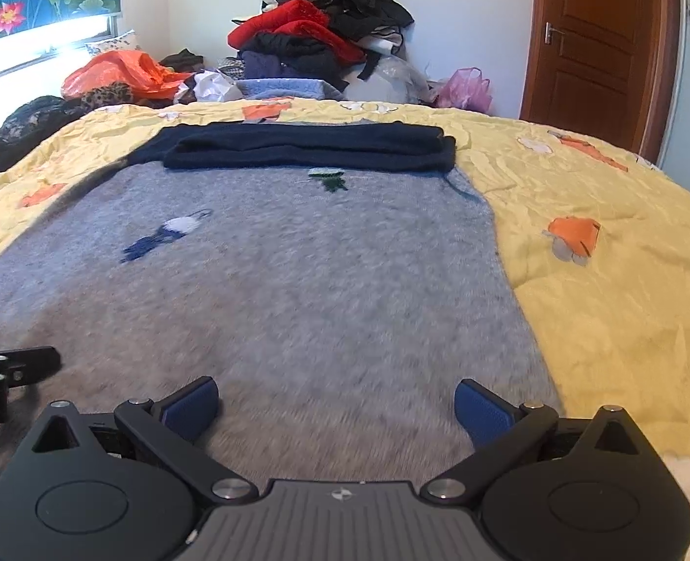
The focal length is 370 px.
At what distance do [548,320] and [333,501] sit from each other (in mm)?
178

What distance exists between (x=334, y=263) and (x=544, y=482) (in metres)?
0.177

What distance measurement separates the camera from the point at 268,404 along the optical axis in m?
0.139

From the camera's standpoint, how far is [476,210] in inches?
11.01

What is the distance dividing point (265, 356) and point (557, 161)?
19.15 inches

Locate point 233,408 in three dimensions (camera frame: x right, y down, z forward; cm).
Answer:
(-4.5, 5.1, 13.6)

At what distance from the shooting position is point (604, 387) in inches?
5.57

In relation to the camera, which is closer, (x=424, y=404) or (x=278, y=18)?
(x=424, y=404)

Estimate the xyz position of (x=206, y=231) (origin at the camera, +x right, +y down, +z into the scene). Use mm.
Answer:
(-99, -36, 248)

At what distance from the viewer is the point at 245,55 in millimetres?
1510

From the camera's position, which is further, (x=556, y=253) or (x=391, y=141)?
(x=391, y=141)

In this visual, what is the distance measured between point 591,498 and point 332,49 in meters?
1.904

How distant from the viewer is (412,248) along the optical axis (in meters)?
0.234

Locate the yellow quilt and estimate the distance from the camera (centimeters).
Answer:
[615, 262], 23.3 centimeters

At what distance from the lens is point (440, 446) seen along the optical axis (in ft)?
0.409

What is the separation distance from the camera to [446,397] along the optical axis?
0.471ft

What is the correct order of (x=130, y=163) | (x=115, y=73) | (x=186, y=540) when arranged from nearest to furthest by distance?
(x=186, y=540)
(x=130, y=163)
(x=115, y=73)

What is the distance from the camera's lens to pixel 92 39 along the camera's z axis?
5.220 ft
